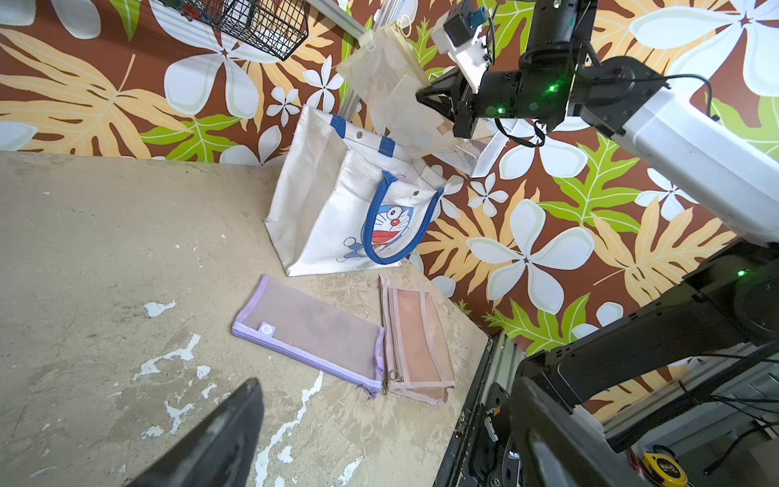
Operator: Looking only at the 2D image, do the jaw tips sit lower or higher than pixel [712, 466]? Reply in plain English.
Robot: The jaw tips are higher in the 2D image.
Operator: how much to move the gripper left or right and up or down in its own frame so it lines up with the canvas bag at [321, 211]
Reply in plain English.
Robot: It's 10.7 cm left and 7.2 cm down in the gripper's frame.
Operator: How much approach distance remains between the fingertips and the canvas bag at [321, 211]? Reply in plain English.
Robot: Something like 35.1 cm.
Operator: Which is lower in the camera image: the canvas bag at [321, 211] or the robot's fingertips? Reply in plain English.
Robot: In the camera image, the robot's fingertips appear lower than the canvas bag at [321, 211].
